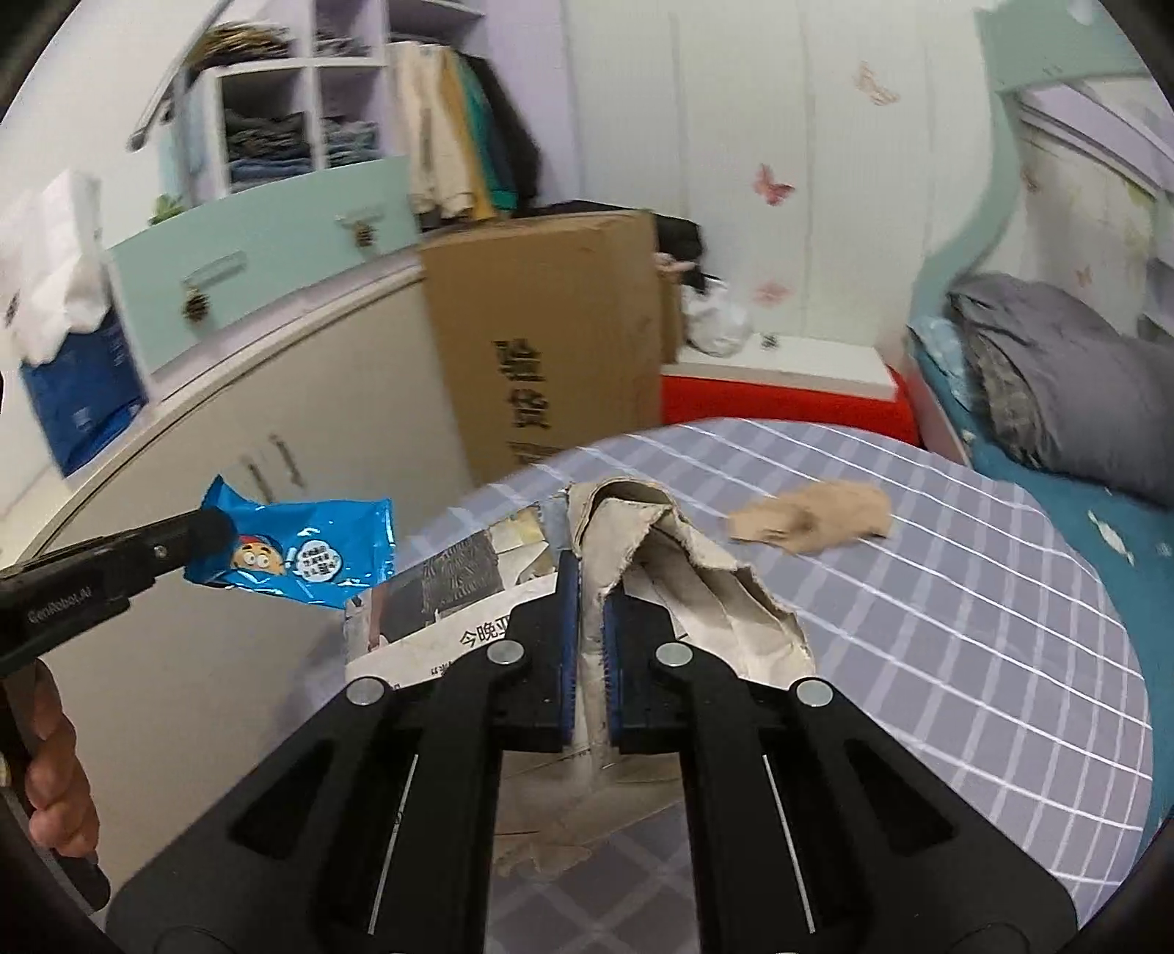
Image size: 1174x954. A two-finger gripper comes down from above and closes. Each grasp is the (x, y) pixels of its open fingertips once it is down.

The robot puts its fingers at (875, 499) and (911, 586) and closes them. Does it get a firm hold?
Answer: No

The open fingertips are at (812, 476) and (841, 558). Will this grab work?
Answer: Yes

